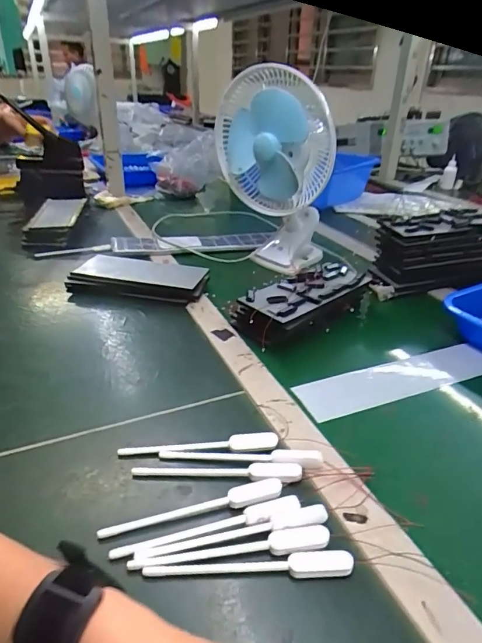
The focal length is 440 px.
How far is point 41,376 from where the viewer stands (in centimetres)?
49.7

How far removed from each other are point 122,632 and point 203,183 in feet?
3.798

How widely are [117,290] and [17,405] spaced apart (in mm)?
252

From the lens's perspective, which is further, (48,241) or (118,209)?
(118,209)

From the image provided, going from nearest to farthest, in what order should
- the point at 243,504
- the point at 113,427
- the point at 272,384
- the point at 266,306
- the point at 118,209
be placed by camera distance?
1. the point at 243,504
2. the point at 113,427
3. the point at 272,384
4. the point at 266,306
5. the point at 118,209

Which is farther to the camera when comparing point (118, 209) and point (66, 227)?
point (118, 209)

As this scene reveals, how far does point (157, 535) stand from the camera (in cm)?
32.5

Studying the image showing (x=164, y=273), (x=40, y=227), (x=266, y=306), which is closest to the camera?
(x=266, y=306)

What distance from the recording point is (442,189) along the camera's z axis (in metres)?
1.383

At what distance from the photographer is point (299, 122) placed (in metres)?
0.775

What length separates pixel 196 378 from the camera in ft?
1.640

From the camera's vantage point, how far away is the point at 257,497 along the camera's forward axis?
0.350 metres

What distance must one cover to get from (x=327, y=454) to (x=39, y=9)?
2605 millimetres

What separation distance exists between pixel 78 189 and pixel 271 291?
688mm

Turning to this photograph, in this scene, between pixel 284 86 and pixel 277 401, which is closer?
pixel 277 401

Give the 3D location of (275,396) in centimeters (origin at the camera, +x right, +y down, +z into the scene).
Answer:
(3.7, 8.2, 47.5)

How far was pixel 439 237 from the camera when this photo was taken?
2.192 feet

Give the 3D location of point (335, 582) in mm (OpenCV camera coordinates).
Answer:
(66, 180, 302)

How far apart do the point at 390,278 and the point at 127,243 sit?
48.1 centimetres

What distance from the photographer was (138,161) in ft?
4.677

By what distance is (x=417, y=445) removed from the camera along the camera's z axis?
16.55 inches

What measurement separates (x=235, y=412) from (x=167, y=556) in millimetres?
162

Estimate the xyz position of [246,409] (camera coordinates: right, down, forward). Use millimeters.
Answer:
(6, 92, 455)
